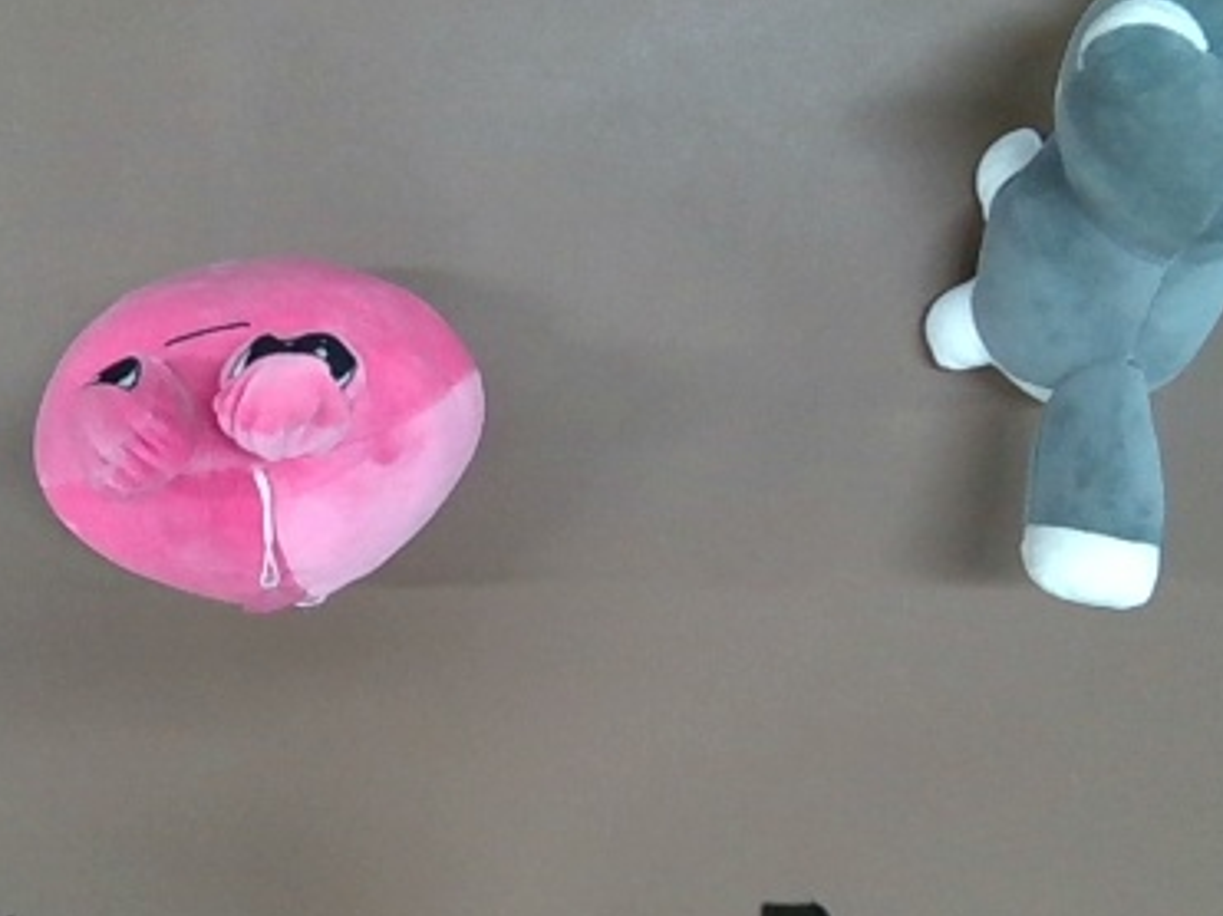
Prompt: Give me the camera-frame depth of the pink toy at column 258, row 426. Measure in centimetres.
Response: About 43.4 centimetres.

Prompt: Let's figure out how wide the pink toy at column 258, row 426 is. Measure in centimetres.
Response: About 16.7 centimetres across.

